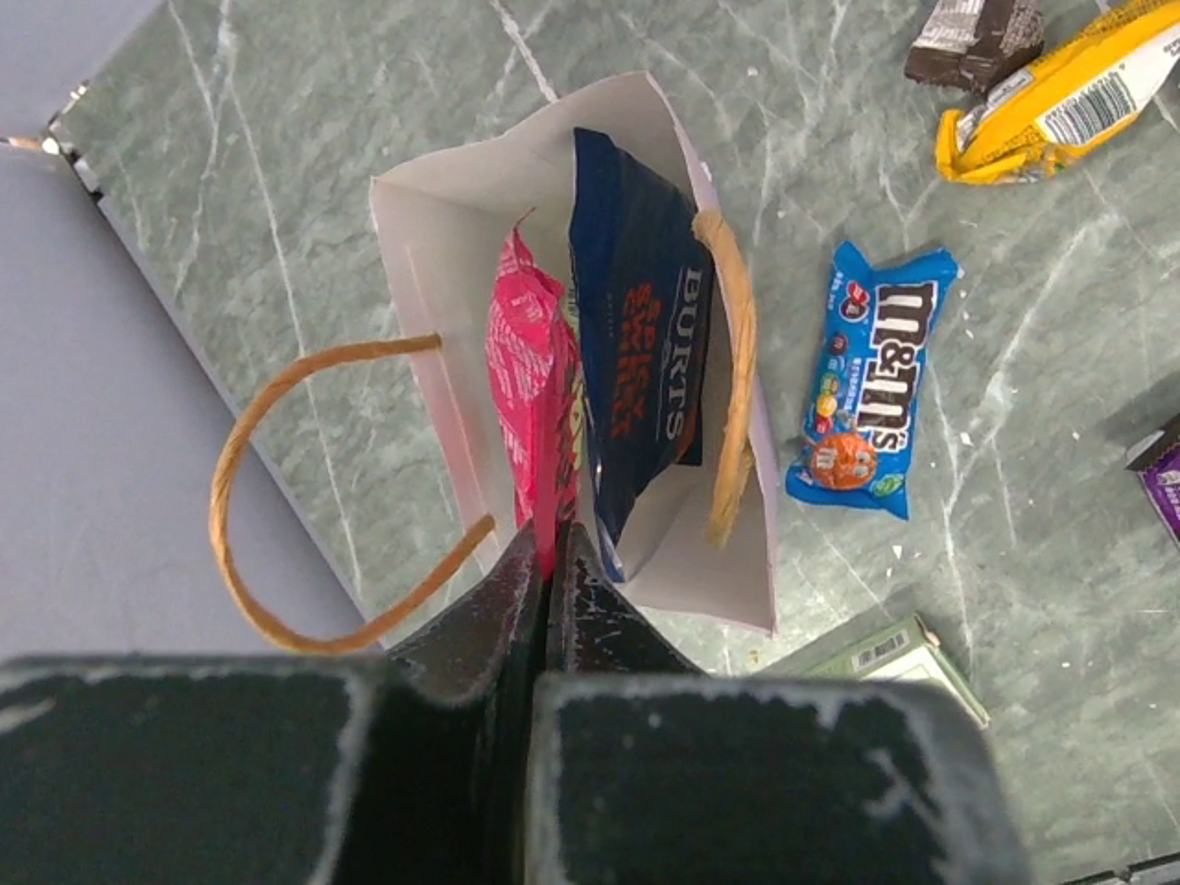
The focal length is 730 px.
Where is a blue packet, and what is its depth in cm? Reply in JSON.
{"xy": [882, 308], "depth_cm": 33.3}
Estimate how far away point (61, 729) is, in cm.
3.2
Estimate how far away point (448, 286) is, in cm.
22.3
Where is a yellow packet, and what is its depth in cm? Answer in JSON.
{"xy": [1066, 102], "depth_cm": 29.0}
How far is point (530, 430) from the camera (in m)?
0.13
